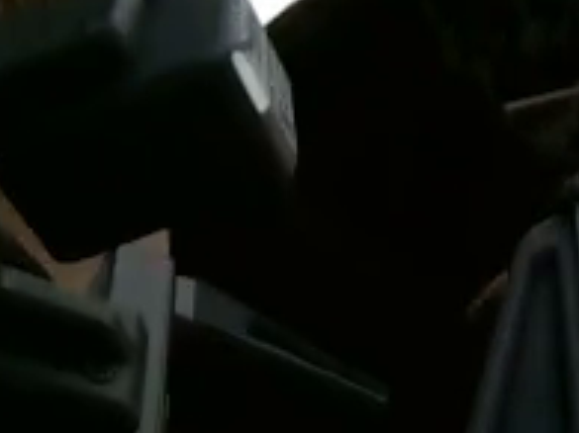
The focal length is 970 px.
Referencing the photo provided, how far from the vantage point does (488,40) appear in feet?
1.558

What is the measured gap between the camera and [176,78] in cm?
16.0

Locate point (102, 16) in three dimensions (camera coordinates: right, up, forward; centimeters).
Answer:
(-2.8, 3.2, 16.7)

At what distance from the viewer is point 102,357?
0.199 meters

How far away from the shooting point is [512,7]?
0.471 m

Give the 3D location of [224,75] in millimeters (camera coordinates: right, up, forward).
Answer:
(-9, 22, 159)

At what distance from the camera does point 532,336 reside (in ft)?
0.320

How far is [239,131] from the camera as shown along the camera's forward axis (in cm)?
16.4

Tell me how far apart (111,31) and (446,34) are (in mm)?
299

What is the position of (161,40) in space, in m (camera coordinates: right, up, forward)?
(-0.019, 0.028, 0.168)

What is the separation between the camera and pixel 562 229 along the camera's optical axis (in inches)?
4.34

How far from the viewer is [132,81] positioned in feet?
0.533

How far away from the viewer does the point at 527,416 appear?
9.0 cm
